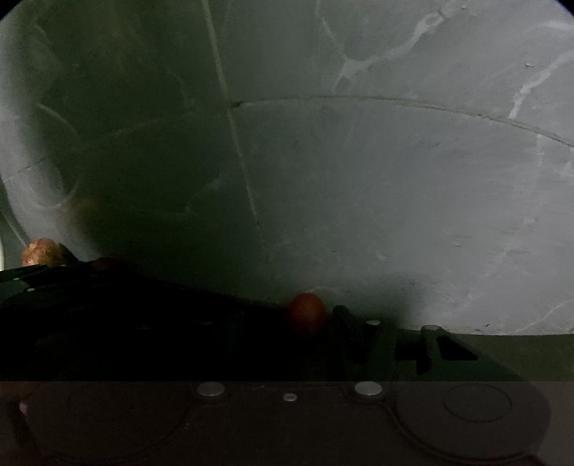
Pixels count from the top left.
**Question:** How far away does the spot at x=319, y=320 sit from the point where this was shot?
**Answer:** Its depth is about 14 centimeters.

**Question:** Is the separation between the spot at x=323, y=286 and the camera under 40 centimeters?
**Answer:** yes

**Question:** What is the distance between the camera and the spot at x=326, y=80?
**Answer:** About 8 centimeters from the camera.

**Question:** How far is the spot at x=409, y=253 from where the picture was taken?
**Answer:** Around 13 centimeters.

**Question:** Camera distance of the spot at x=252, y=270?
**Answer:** It's 17 centimeters away.

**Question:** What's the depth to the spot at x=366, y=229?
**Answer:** It's roughly 12 centimeters from the lens.

